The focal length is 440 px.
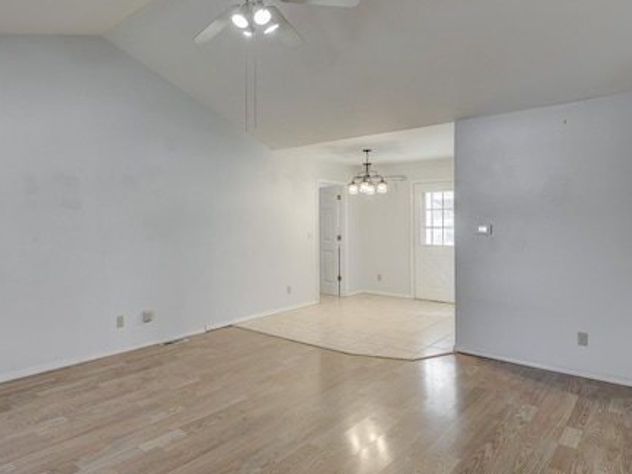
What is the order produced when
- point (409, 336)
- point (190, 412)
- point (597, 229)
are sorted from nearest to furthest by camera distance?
point (190, 412) < point (597, 229) < point (409, 336)

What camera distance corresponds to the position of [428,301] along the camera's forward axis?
7512 mm

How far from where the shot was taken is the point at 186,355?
170 inches

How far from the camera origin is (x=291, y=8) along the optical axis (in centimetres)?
307

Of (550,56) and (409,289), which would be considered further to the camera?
(409,289)

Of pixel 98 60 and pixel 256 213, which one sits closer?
pixel 98 60

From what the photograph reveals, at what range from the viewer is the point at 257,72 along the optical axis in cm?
407

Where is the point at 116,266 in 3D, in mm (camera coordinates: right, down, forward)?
(-2007, 289, 4235)

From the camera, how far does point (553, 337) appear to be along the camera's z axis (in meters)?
4.09

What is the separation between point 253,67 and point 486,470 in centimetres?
353

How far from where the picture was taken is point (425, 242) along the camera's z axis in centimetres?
767

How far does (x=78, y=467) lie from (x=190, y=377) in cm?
139

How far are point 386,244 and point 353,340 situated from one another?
337 cm

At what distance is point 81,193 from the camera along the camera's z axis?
393 cm

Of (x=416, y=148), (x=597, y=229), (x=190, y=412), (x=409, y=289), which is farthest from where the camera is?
(x=409, y=289)

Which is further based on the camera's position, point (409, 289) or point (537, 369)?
point (409, 289)

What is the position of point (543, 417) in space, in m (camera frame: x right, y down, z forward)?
(1.51, 1.20, 3.18)

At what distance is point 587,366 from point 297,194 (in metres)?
4.00

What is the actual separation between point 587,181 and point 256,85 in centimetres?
307

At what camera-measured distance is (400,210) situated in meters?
7.87

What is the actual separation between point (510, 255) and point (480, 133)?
1188mm

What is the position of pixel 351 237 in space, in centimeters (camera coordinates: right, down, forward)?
(60, -2, 807)

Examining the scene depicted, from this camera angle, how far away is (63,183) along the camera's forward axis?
3799 mm
